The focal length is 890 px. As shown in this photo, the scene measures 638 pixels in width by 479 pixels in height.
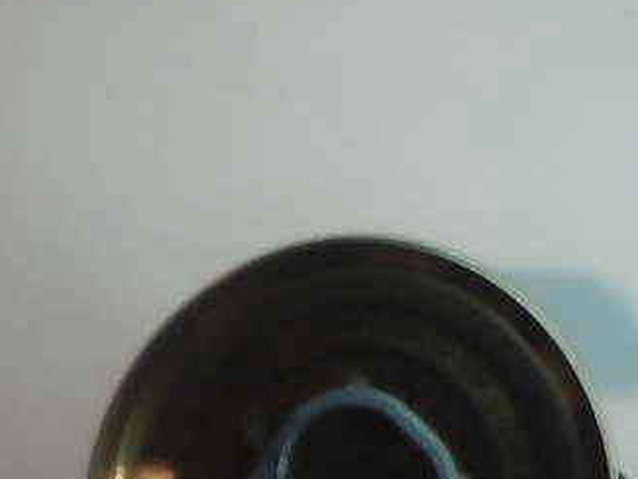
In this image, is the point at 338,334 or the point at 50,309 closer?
the point at 338,334

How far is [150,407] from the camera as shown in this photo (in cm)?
9.7

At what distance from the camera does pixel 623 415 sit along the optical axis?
7.74 inches

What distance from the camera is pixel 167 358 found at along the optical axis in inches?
3.83

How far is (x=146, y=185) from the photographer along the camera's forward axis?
0.24 meters

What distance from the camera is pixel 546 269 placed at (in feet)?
0.70

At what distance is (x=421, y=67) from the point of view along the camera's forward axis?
0.24 metres

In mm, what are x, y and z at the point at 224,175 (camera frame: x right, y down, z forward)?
(-25, -17, 241)

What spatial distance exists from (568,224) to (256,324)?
0.450 feet

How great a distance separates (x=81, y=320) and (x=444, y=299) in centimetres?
16.1

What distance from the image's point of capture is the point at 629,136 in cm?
21.9

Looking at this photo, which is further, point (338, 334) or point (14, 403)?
point (14, 403)

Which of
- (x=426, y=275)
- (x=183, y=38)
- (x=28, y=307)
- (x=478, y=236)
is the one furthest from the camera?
(x=183, y=38)

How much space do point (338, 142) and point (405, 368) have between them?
0.15m

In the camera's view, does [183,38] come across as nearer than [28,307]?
No

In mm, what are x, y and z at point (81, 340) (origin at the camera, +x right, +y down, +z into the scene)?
(-57, 24, 233)

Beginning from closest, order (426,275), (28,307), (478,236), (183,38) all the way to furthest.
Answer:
(426,275)
(478,236)
(28,307)
(183,38)

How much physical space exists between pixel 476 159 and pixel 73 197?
10.7 centimetres

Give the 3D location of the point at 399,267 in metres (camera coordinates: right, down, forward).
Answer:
(0.008, 0.003, 0.092)

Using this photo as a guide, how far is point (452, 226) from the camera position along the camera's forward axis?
0.22m

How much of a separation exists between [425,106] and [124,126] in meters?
0.08

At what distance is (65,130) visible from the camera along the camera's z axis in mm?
257
